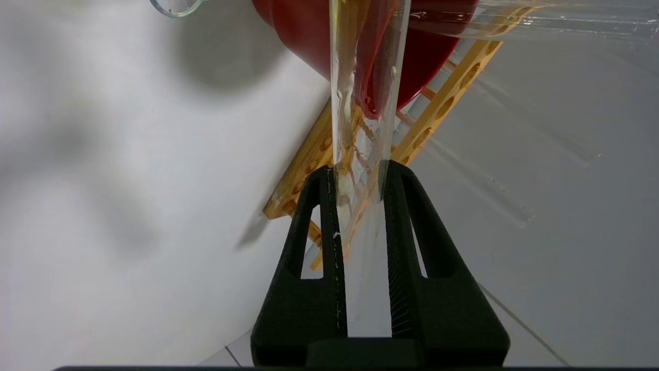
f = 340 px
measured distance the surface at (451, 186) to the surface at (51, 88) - 43.9 cm
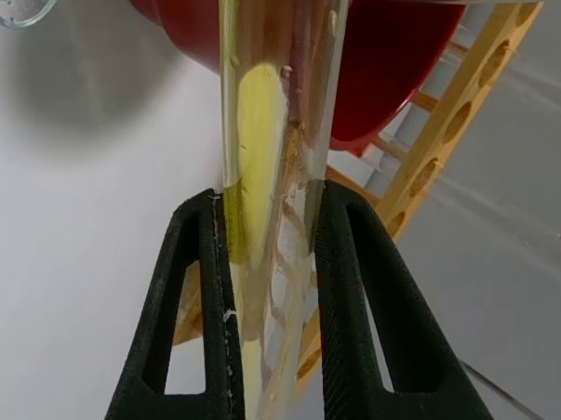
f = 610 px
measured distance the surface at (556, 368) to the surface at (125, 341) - 32.1 cm
